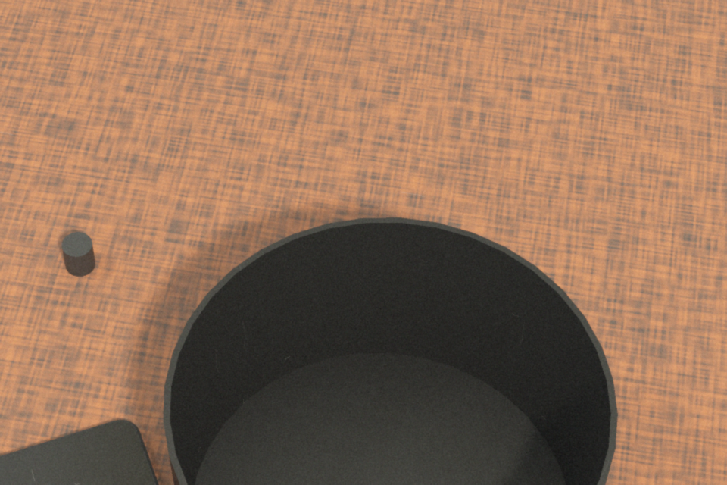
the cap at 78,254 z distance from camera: 94.5 cm
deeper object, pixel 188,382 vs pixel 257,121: pixel 257,121
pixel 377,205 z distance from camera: 99.3 cm
